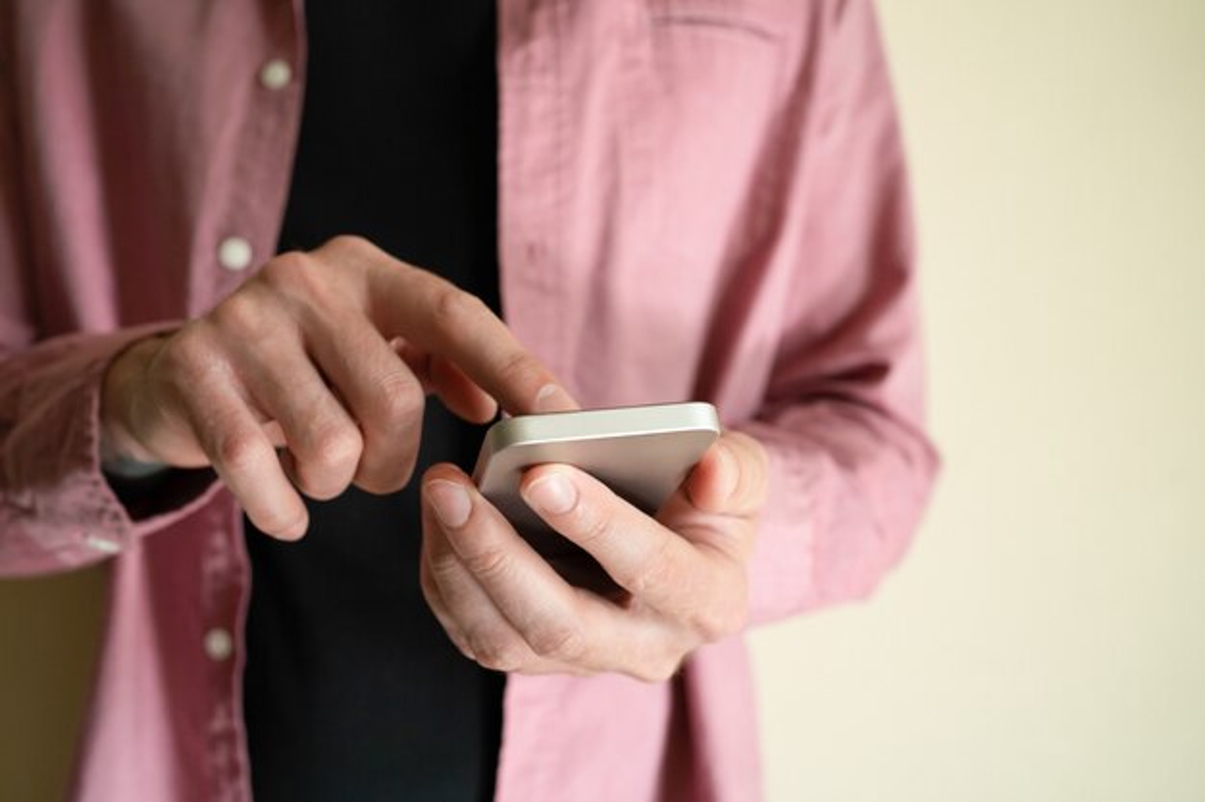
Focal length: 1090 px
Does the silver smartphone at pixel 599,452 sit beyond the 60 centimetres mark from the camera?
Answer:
No.
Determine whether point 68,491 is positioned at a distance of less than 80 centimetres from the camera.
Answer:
Yes.
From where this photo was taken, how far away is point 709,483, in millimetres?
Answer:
302 millimetres.
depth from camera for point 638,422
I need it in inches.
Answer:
10 inches.
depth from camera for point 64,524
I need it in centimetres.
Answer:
38 centimetres.
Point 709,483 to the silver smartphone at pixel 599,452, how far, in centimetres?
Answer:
5 centimetres.
